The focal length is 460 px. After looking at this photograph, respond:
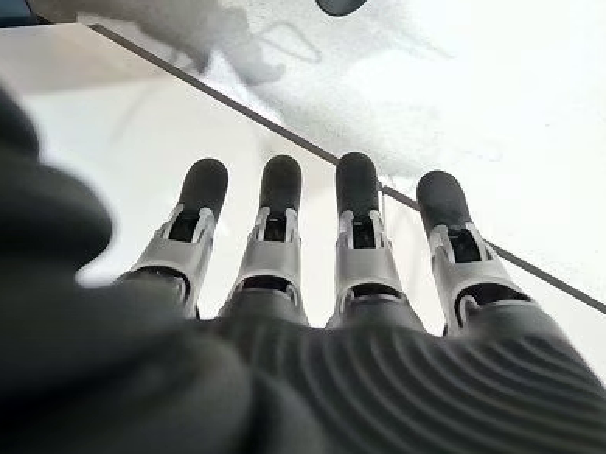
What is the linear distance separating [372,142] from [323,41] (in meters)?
0.147

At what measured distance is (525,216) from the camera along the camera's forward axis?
62.8cm

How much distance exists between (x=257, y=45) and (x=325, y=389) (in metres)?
0.581

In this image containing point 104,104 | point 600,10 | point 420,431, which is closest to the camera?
point 420,431

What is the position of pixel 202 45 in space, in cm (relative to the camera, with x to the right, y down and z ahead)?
(-13.3, -24.1, 58.6)

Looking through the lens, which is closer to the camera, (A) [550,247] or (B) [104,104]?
(B) [104,104]

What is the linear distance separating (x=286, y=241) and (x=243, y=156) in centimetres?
33.2

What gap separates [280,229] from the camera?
13.2cm

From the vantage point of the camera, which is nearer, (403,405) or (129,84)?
(403,405)

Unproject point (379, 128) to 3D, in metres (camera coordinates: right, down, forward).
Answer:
(0.102, -0.132, 0.609)

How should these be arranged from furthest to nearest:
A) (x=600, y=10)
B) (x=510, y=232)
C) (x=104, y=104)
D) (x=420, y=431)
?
(x=510, y=232)
(x=600, y=10)
(x=104, y=104)
(x=420, y=431)

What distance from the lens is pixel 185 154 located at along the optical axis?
0.395 m

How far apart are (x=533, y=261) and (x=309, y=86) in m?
0.385

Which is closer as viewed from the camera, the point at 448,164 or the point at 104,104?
the point at 104,104

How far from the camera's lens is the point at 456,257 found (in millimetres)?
105

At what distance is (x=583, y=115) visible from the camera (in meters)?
0.558

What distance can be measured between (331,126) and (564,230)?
1.098ft

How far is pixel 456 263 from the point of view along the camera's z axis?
103 millimetres

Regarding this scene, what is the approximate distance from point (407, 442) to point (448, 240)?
0.199 feet

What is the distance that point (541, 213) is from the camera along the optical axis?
62.4 cm

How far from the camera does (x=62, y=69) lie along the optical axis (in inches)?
15.78

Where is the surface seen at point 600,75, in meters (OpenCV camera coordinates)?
(0.343, -0.176, 0.535)

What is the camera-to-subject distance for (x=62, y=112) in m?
0.349
